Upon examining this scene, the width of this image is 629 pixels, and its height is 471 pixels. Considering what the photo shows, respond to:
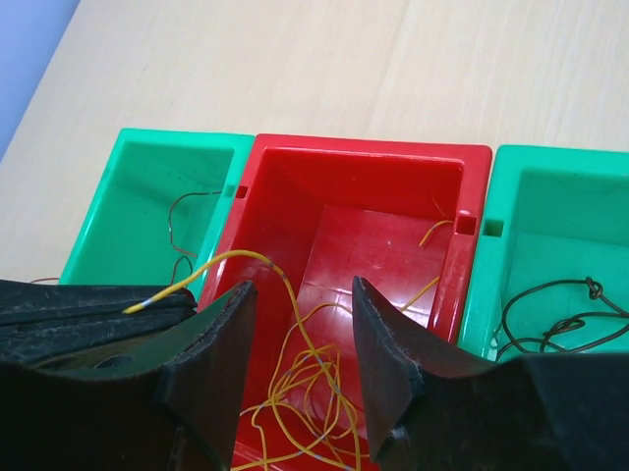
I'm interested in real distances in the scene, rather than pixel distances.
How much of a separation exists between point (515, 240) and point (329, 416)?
14.3cm

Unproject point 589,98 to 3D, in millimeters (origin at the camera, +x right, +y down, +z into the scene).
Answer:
(155, -80, 218)

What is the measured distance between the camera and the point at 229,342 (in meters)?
0.108

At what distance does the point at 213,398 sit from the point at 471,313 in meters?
0.094

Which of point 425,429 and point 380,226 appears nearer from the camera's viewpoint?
point 425,429

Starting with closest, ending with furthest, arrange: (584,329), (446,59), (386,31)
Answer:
(584,329)
(446,59)
(386,31)

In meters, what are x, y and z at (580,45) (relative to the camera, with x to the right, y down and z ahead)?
(0.158, -0.115, 0.230)

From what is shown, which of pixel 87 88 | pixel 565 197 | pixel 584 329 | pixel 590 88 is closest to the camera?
pixel 565 197

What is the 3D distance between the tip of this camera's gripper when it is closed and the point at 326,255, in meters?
0.106

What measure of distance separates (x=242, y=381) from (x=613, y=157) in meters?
0.150

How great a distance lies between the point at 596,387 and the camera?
32 mm

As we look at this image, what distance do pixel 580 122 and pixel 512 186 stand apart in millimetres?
113

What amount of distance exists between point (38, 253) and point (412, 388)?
461 mm

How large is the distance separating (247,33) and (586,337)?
0.360 meters

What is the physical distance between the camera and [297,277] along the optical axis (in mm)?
252

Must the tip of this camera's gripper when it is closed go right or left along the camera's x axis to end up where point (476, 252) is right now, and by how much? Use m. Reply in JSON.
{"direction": "right", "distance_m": 0.065}

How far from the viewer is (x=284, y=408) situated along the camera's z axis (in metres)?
0.230

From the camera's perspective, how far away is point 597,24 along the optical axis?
22.9 cm

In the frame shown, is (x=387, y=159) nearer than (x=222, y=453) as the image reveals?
No

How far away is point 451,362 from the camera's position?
72 millimetres

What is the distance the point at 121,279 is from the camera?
11.14 inches

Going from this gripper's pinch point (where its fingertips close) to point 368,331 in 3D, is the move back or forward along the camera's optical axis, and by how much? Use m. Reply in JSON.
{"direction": "back", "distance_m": 0.037}

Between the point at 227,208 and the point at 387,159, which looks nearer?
the point at 387,159

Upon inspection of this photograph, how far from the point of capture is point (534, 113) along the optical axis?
0.751 feet

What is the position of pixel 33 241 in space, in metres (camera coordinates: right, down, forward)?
(-0.306, 0.004, 0.416)

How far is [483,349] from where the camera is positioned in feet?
0.444

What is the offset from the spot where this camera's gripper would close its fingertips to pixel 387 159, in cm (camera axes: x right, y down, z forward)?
(3.7, -5.5, 2.6)
